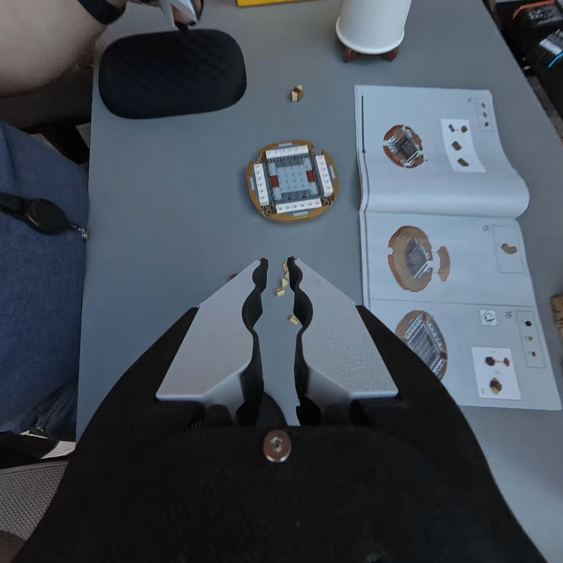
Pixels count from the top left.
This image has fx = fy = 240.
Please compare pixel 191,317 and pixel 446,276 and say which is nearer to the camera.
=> The nearer one is pixel 191,317.
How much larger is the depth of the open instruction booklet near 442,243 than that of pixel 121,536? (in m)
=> The open instruction booklet near 442,243 is 0.219 metres farther back.
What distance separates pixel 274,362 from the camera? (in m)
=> 0.228 metres or so.
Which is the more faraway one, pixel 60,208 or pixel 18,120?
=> Pixel 18,120.
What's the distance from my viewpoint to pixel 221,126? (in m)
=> The camera is 0.300 metres from pixel 221,126.
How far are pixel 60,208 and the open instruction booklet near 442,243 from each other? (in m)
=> Straight line: 0.393 metres.
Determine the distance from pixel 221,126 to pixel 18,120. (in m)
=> Close to 0.326 metres.
